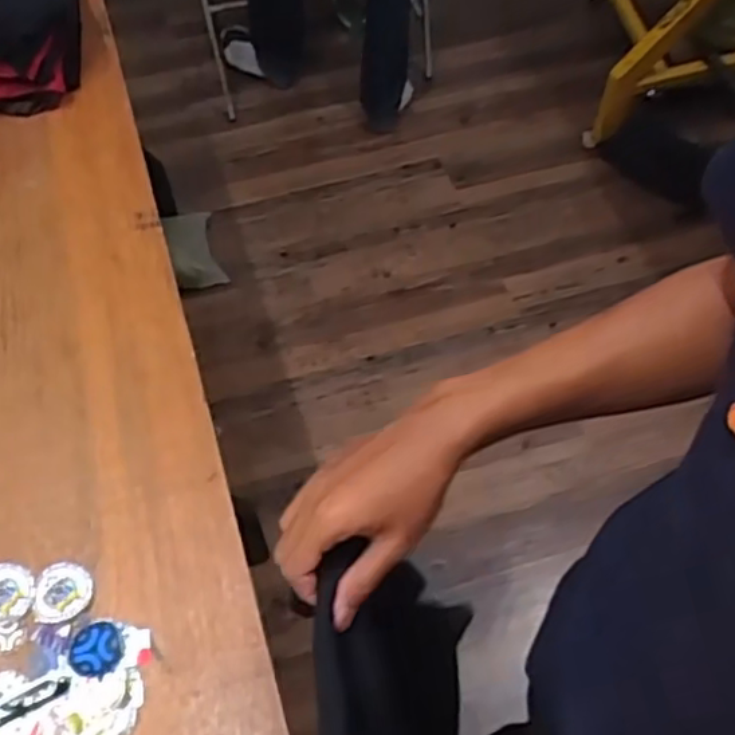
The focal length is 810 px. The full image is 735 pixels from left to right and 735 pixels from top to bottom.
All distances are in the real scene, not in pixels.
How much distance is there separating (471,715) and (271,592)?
0.42m

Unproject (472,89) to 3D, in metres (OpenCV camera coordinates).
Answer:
(0.320, -0.845, 2.453)

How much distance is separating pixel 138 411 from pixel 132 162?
40.3 centimetres

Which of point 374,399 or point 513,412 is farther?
point 374,399

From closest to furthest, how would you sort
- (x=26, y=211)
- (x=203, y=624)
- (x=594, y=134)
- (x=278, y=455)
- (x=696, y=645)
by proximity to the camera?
(x=696, y=645) → (x=203, y=624) → (x=26, y=211) → (x=278, y=455) → (x=594, y=134)

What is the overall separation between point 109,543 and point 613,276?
1.55 m

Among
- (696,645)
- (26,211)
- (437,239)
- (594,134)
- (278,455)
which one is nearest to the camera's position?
(696,645)

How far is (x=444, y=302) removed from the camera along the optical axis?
1971 millimetres

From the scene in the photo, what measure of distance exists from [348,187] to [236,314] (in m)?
0.52

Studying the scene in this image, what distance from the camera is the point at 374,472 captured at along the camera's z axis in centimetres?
51.0

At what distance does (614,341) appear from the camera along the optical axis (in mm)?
524

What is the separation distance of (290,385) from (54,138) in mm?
800

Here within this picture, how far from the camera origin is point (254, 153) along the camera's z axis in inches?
88.08

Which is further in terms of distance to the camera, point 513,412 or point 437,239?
point 437,239

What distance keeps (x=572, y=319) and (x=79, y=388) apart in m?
1.32

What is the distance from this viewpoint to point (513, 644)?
1.52 m

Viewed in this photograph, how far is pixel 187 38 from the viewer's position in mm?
2408

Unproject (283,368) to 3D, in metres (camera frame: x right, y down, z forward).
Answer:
(-0.190, 0.001, 1.819)

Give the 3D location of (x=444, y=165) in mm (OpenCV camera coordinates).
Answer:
(211, -554, 2214)

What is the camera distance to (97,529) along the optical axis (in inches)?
32.58

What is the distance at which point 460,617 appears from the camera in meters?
1.09

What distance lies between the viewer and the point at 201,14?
8.108 feet

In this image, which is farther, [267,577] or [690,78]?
[690,78]
